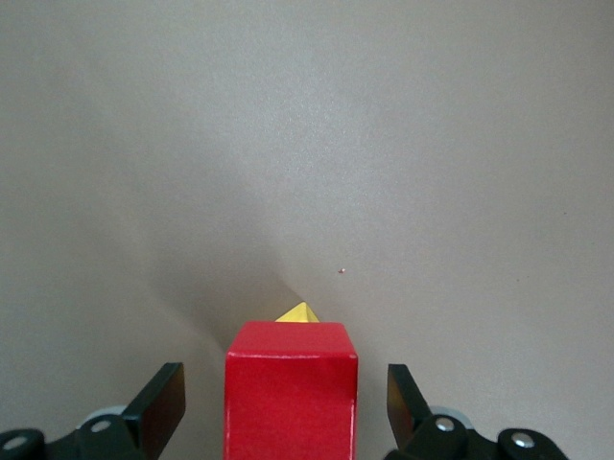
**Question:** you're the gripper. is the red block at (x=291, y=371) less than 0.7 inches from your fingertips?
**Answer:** No

